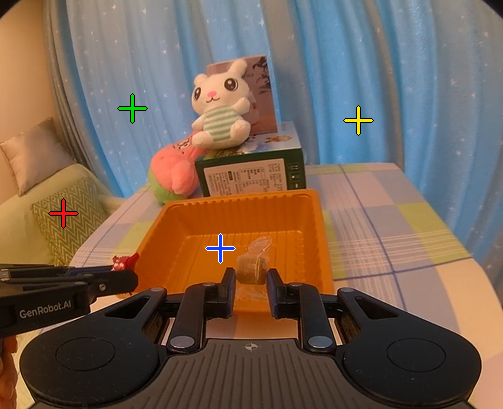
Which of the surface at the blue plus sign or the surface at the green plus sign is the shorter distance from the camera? The surface at the blue plus sign.
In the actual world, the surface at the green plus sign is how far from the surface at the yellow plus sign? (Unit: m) Approx. 0.954 metres.
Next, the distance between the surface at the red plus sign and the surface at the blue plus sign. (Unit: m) Approx. 1.049 metres.
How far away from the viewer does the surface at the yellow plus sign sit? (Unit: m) Approx. 0.638 metres.
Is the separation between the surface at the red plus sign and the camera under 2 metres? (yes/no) Yes.
